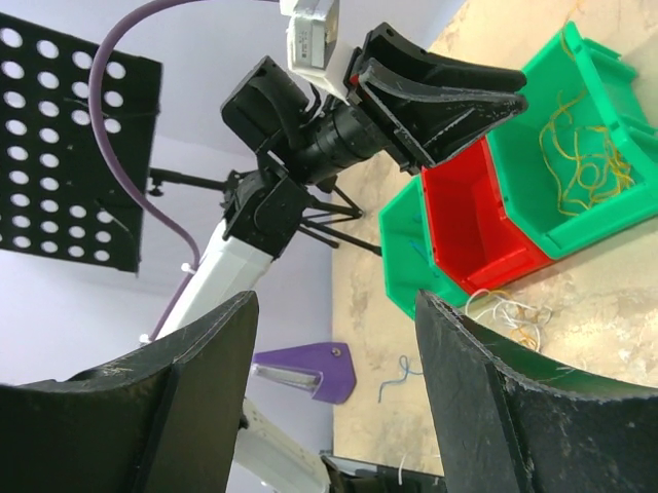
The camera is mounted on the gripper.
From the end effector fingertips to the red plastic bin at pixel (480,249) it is 17 inches.
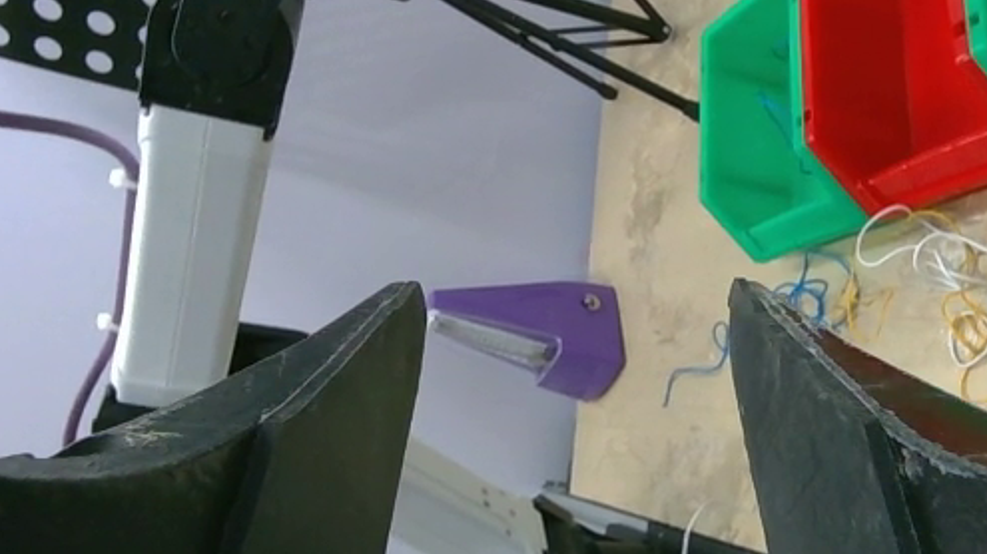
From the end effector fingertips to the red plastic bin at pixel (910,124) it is 16 inches.
